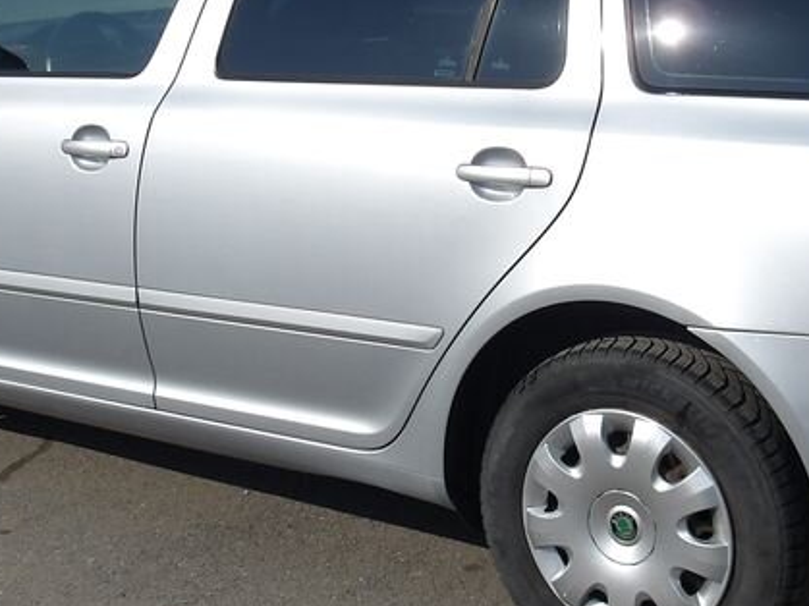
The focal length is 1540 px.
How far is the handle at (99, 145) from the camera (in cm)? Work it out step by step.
Opposite edges: (61, 144), (128, 147)
Physical size ≈ 13.7 cm
Apparent size = sqrt((128 - 61)^2 + (147 - 144)^2) = 67 px
Depth = focal length * physical size / apparent size = 1540 * 13.7 / 67 = 314.9 cm
